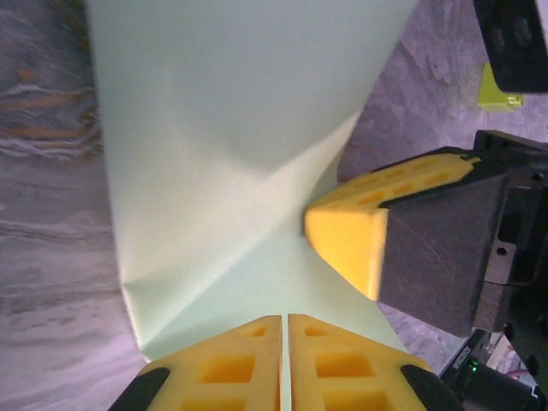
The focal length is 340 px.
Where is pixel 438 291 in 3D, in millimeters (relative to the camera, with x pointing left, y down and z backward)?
(-54, 29, -112)

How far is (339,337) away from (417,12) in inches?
6.75

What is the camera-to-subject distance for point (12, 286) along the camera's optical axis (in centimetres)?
7.5

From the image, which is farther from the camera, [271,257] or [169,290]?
[271,257]

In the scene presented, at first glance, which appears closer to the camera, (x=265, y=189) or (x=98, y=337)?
(x=98, y=337)

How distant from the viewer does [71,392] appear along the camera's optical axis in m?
0.089

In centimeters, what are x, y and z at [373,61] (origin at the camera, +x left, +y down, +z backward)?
(-4.4, -6.6, -15.3)

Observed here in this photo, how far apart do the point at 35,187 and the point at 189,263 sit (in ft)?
0.155

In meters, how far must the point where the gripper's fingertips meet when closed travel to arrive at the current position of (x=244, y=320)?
0.040

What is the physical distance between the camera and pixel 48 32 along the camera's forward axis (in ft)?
0.231

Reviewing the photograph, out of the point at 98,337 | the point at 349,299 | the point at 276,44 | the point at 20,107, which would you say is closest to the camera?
the point at 20,107

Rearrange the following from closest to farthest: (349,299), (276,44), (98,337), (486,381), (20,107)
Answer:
(20,107), (98,337), (276,44), (349,299), (486,381)

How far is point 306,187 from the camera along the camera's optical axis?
139 mm

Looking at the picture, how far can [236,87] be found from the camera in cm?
10.6

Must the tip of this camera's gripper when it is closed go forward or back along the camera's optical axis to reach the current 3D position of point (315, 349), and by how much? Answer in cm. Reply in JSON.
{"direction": "back", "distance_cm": 2.3}

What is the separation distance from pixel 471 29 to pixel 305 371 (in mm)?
251

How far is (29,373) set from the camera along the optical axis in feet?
0.266

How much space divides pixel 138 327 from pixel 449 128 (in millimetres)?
224

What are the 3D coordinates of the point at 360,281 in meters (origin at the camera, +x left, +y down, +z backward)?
(-0.029, 0.027, -0.120)

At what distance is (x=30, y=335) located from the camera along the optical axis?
0.080m

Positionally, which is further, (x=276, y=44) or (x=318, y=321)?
(x=276, y=44)

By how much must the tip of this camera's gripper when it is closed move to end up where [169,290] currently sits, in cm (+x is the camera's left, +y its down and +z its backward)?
(3.5, -0.9, -1.1)

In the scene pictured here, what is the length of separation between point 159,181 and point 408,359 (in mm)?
75

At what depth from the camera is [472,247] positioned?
105 millimetres

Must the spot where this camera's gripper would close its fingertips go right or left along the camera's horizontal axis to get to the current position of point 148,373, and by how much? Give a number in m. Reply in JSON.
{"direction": "left", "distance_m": 0.026}

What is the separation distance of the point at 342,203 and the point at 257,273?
4.2 centimetres

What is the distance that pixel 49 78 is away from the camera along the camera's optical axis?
0.072 m
